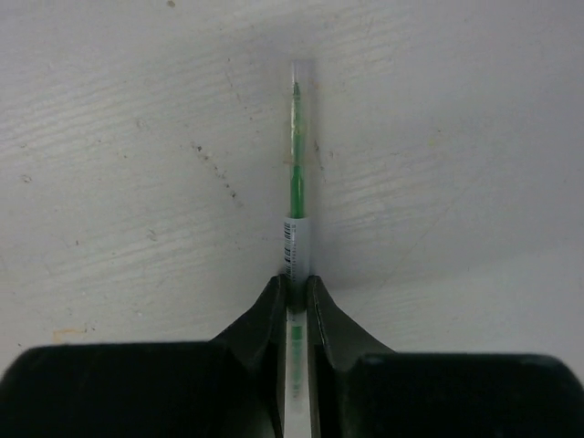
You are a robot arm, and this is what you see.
* **the spot at pixel 432,66 observed depth (cm):** 12.1
* **which nearer the spot at pixel 394,142 or the spot at pixel 67,342:** spot at pixel 394,142
* **the spot at pixel 296,23 depth value (cm):** 11.5
* **depth reading for the spot at pixel 265,168 (cm):** 13.2
* **sensor-to-spot at pixel 208,221 distance (cm):** 13.9
* **measured depth of the spot at pixel 556,168 (cm):** 13.6
* **3D dist the spot at pixel 67,342 to the spot at pixel 432,66 (cm):** 18.7
* **measured distance the spot at pixel 394,142 to the spot at pixel 556,168 (cm):** 6.5
